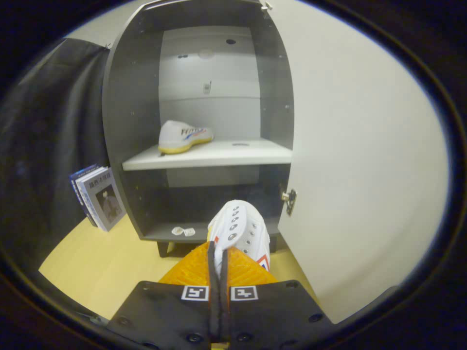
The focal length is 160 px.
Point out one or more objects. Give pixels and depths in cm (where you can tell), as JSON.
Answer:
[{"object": "white shoe", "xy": [240, 231]}, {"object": "shelf", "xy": [206, 156], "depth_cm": 28.2}, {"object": "open cabinet", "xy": [132, 117], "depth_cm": 28.1}]

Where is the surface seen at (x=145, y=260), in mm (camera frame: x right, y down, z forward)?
(-261, 296, 360)

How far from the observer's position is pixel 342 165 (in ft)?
0.575

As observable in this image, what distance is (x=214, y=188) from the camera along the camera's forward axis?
1.885 feet

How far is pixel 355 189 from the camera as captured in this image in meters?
0.153

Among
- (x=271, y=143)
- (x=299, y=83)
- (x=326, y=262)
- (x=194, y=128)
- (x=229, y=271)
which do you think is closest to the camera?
(x=229, y=271)

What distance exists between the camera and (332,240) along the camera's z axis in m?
0.183

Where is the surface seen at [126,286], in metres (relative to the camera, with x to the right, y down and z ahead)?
(-0.280, 0.346, 0.247)

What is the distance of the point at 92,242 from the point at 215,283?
623 mm

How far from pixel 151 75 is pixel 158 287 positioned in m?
0.548

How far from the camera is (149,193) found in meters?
0.377

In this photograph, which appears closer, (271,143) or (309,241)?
(309,241)

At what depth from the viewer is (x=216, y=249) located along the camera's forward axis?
0.427 ft

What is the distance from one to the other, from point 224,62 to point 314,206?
564 millimetres

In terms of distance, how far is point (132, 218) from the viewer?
0.933 ft

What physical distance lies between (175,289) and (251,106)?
0.559 m

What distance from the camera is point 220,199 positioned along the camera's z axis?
0.497 m

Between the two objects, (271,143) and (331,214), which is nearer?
(331,214)
